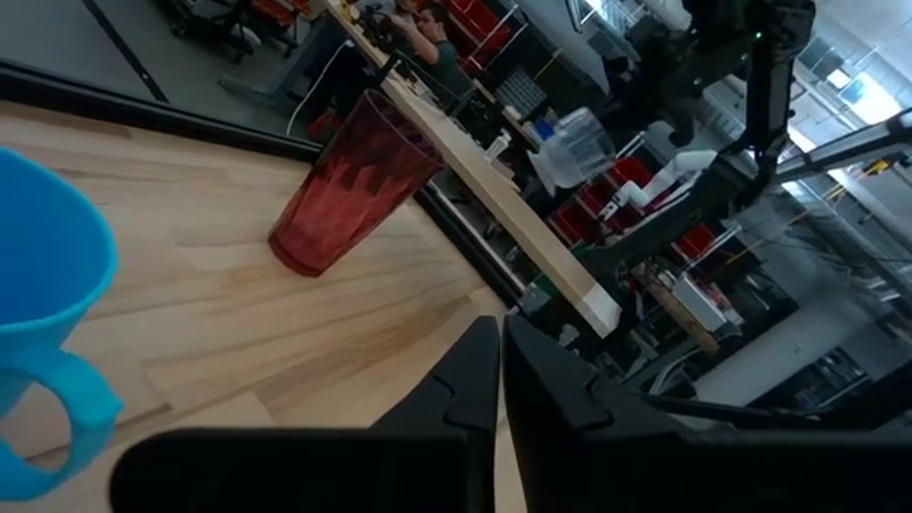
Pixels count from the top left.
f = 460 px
### From the camera's spot, on which side of the blue mug should I tell someone to look for the red tumbler, left or right?
right

### Were the red tumbler and the blue mug swapped, would the camera then see the blue mug to the right or left of the red tumbler?
right

### Tearing strips off a print of this image starting at its bottom, which of the blue mug or the red tumbler is torn away first?
the blue mug

